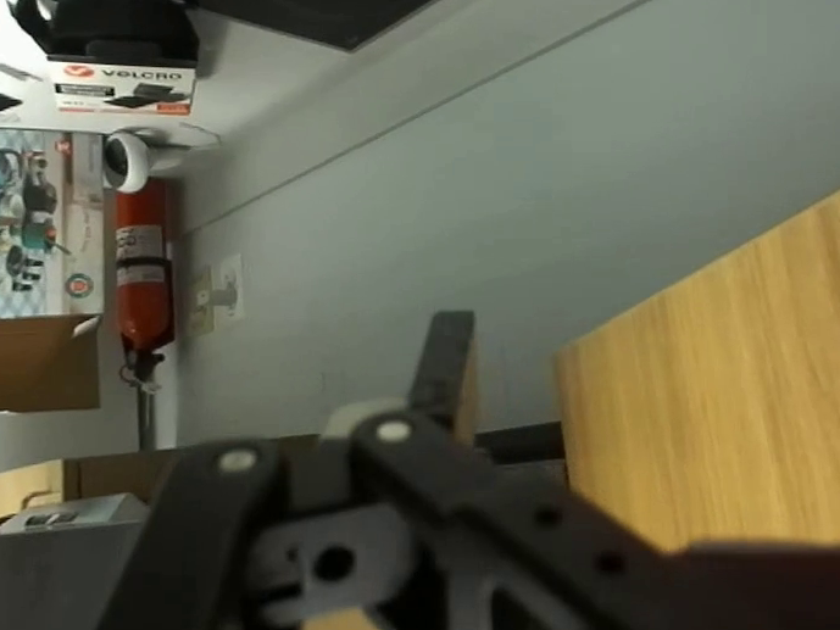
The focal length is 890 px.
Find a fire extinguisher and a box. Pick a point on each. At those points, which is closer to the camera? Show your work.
Fire extinguisher: pixel (145, 276), depth: about 161.4 cm
Box: pixel (10, 194), depth: about 133.7 cm
Compare the depths: 133.7 < 161.4
Closer to the camera: box
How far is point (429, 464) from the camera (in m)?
0.11
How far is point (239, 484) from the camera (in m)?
0.10
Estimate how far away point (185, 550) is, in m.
0.09
